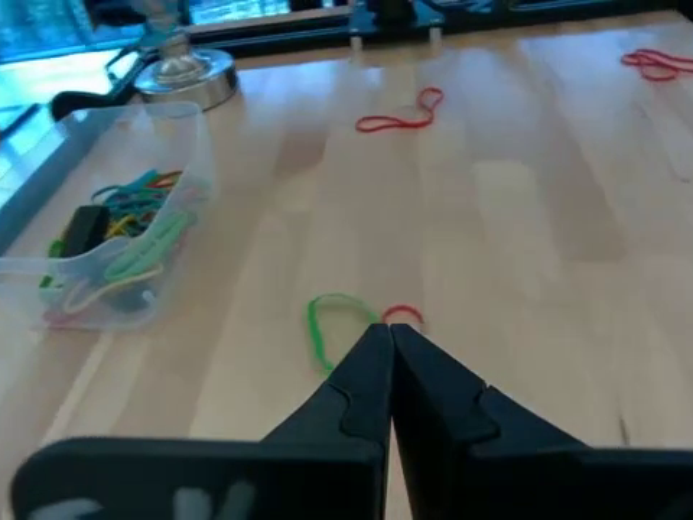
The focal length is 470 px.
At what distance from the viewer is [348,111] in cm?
52.6

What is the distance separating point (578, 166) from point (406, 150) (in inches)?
5.94

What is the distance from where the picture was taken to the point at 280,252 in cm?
37.4

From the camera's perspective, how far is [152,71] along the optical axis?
1.947 ft

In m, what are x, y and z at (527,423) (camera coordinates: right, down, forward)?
(0.024, 0.022, 0.063)

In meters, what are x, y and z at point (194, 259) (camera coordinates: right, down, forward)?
(-0.126, 0.000, 0.381)

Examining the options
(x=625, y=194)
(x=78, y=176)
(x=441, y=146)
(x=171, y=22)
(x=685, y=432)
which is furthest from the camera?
(x=171, y=22)

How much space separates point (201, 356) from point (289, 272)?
0.295 feet

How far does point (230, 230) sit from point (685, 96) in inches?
17.82

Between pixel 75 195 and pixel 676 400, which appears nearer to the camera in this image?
pixel 676 400

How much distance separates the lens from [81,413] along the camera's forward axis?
289 mm

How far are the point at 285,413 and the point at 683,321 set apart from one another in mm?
244

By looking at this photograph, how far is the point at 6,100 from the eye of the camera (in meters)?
3.094

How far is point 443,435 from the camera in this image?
6.5 centimetres

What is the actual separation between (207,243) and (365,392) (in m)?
0.346

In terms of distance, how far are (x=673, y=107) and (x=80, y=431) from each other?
0.561 meters

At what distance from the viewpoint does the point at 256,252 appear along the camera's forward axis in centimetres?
37.8

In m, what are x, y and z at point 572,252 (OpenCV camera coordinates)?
(0.159, -0.005, 0.335)

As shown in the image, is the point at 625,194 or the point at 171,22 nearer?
the point at 625,194

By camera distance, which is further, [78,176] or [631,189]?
[78,176]

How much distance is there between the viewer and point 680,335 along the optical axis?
0.277 meters

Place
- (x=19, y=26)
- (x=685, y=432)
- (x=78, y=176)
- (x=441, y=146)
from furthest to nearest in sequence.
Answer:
1. (x=19, y=26)
2. (x=78, y=176)
3. (x=441, y=146)
4. (x=685, y=432)

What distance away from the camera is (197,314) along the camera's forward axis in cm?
33.8
